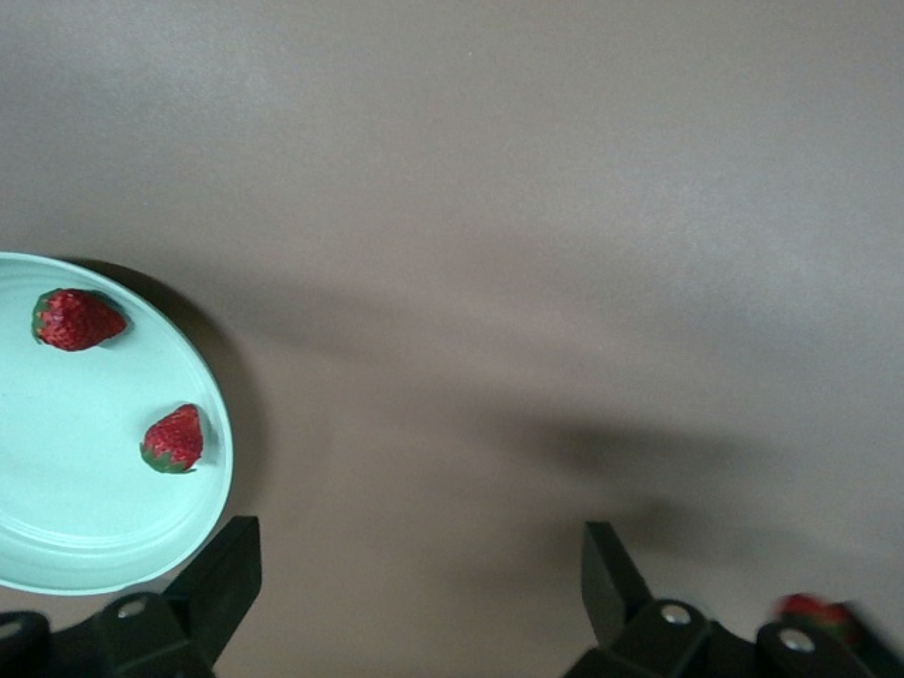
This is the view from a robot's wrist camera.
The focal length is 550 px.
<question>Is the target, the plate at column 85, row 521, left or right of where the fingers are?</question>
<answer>left</answer>
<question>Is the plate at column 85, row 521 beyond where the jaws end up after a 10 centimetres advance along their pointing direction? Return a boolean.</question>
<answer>true</answer>
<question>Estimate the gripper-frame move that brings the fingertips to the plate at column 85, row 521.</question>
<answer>left 20.9 centimetres / down 5.6 centimetres / forward 15.2 centimetres</answer>
